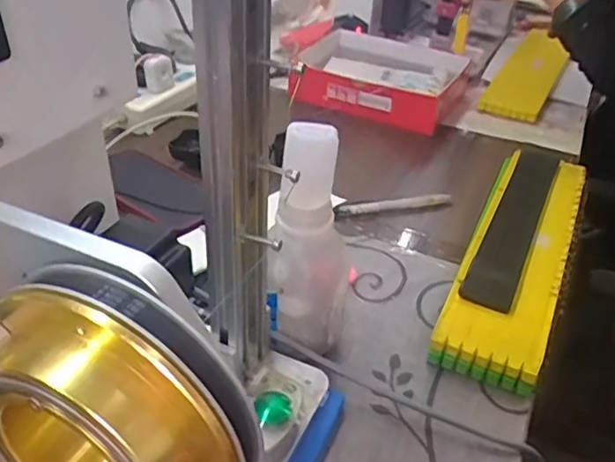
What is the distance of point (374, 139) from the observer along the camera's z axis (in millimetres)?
752

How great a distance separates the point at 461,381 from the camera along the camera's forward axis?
45.1 cm

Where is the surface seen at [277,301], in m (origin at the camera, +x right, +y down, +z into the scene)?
(-0.021, 0.049, 0.423)

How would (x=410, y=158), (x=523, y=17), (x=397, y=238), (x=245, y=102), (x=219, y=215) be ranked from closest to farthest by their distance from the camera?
(x=245, y=102) < (x=219, y=215) < (x=397, y=238) < (x=410, y=158) < (x=523, y=17)

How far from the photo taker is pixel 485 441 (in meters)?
0.405

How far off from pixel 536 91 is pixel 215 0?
552 millimetres

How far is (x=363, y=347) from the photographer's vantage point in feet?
1.538

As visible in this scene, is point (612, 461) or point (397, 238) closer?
point (397, 238)

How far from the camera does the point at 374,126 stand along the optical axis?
2.438 feet

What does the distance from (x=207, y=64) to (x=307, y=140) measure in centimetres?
10.8

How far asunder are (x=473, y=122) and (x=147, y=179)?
404 mm

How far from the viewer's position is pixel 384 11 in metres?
0.923

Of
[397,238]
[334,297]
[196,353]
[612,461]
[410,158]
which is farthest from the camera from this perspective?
[612,461]

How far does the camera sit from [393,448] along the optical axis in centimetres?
40.2

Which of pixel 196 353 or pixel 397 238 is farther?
pixel 397 238

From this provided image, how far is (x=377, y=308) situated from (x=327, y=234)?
12.4 centimetres

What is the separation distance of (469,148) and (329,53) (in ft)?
0.954

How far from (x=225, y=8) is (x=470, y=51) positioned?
0.671m

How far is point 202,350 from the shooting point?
0.212 metres

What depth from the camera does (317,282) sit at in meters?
0.422

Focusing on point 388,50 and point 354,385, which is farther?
point 388,50

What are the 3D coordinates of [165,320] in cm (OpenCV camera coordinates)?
(-5.0, 3.1, 21.1)

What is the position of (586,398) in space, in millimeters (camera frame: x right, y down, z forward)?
(374, 225, 813)
